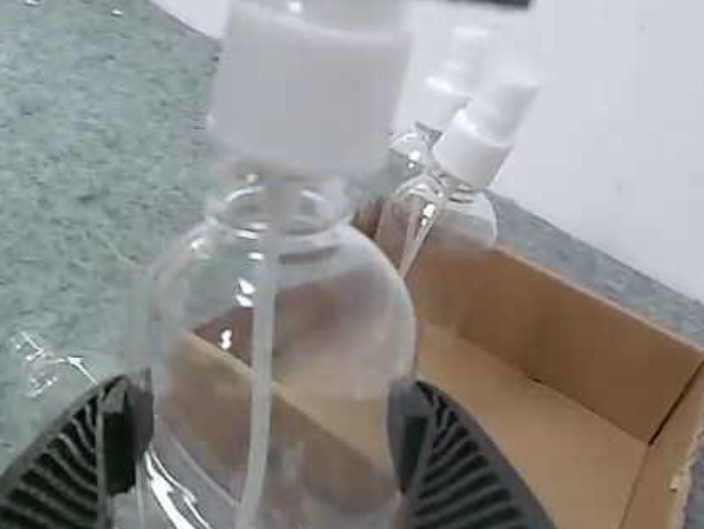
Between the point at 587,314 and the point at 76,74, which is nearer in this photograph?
the point at 587,314

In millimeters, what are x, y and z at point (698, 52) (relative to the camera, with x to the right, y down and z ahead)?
(221, -136, 500)

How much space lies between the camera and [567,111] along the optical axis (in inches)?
22.20

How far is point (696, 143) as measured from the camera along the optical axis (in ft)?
1.714

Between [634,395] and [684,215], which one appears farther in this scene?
[684,215]

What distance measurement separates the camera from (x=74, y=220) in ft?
1.369

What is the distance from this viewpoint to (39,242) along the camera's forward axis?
0.393 m

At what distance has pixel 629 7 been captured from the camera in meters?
0.514

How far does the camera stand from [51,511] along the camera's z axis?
91mm

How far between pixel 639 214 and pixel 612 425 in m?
0.210

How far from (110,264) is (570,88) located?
352 mm

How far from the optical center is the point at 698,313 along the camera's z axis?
1.787 feet

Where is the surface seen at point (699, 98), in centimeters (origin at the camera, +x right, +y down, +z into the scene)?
(22.6, -10.9, 51.0)

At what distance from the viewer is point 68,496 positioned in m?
0.094

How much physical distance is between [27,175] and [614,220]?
40.7 cm

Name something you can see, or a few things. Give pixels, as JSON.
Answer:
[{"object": "bottle", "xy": [261, 343]}]
